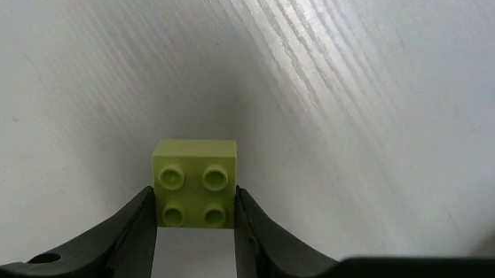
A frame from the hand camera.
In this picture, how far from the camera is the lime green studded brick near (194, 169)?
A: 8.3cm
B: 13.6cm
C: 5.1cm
B
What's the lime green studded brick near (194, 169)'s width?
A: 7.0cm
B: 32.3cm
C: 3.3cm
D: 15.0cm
C
